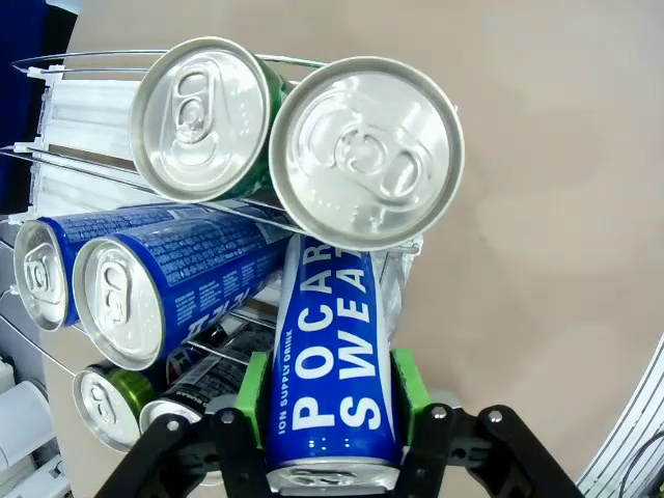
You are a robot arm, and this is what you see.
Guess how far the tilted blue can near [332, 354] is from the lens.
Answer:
About 12.1 cm
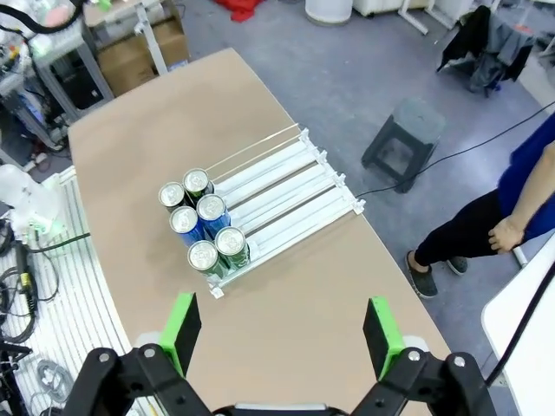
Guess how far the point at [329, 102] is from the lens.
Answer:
About 195.8 cm
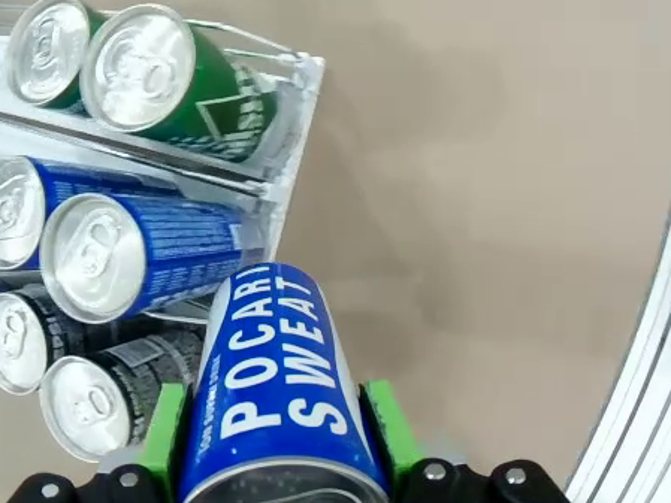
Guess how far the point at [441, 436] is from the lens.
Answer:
About 30.9 cm
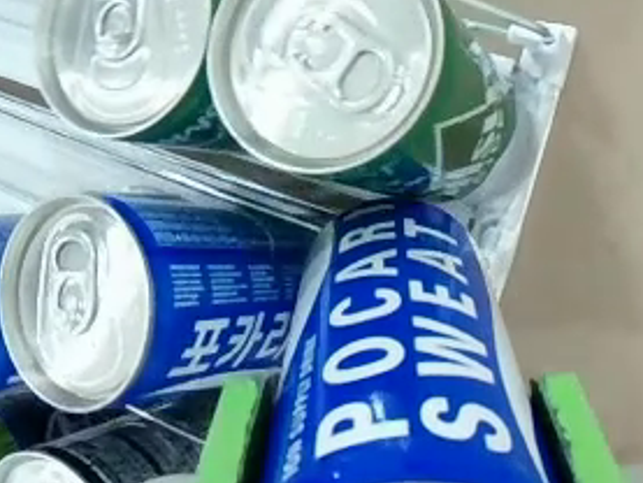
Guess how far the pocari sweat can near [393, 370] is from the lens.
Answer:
About 12.9 cm
